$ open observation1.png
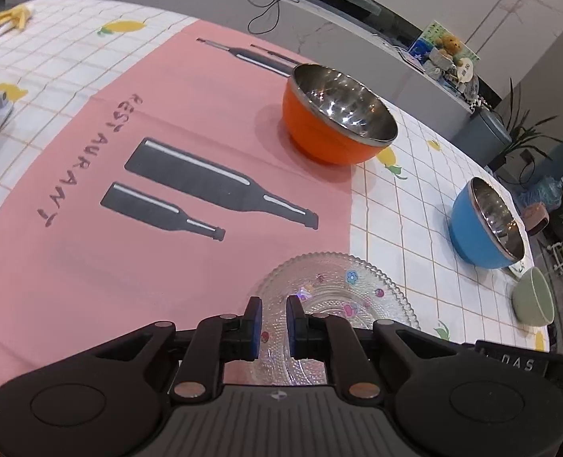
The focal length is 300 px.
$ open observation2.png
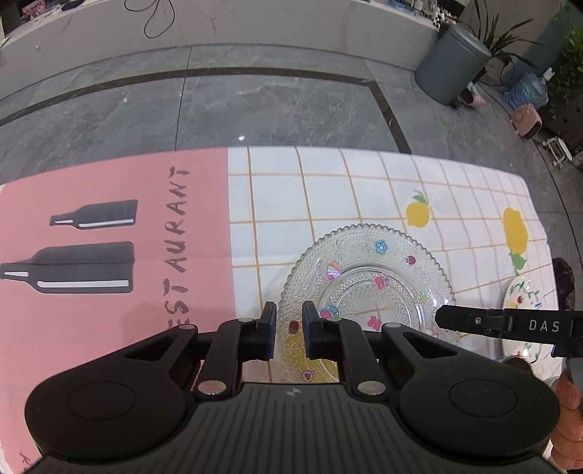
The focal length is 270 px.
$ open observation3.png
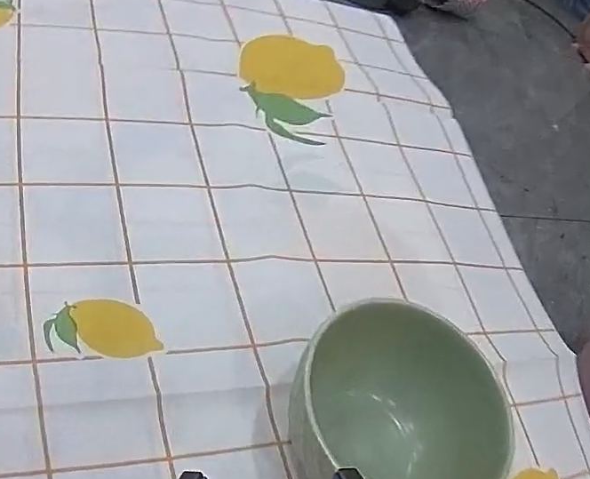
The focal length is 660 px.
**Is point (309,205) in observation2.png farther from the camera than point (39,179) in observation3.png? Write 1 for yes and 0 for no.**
0

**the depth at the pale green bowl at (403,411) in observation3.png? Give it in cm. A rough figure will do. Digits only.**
28

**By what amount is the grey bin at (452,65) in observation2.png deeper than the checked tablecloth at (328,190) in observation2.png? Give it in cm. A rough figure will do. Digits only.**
62

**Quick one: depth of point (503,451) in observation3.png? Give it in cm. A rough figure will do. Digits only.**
25

